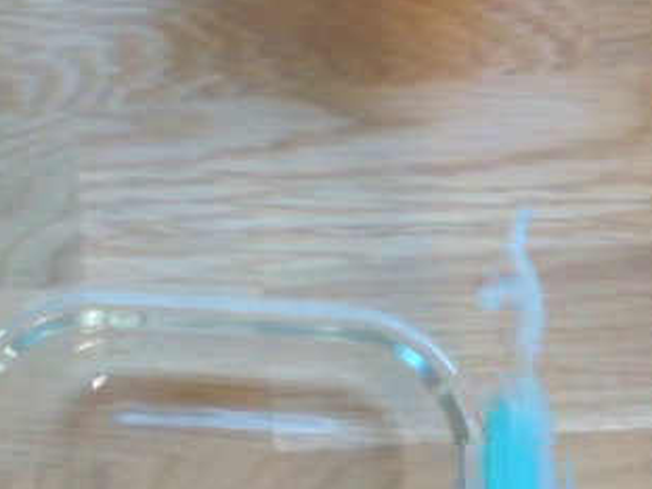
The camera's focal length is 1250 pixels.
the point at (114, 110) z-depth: 362 mm
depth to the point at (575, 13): 371 mm
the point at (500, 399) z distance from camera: 353 mm
